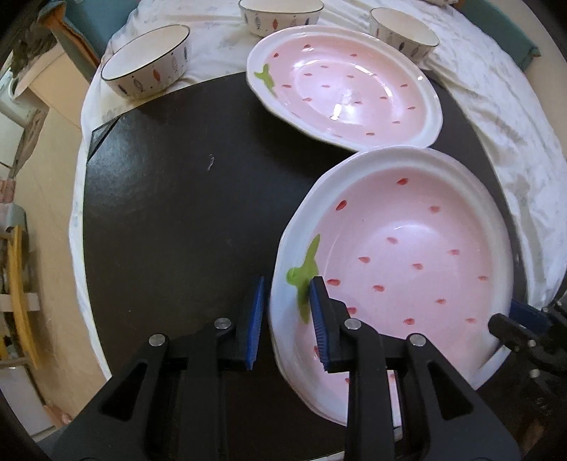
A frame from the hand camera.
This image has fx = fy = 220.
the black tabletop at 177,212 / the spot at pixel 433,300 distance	20.1 cm
